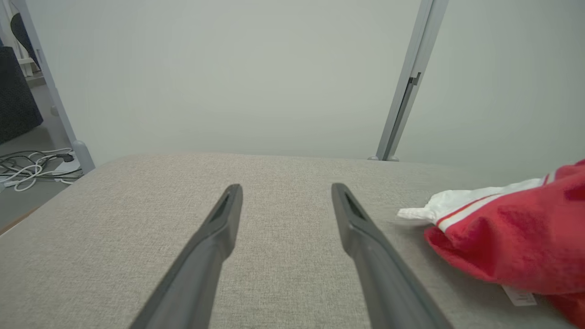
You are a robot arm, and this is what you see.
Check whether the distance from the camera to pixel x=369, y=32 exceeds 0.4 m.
yes
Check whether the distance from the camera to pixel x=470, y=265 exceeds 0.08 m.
yes
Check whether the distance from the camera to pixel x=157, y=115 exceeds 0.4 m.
yes
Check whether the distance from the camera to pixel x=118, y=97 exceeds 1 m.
no
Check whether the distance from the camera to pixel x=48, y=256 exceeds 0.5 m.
no
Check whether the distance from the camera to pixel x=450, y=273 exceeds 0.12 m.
yes
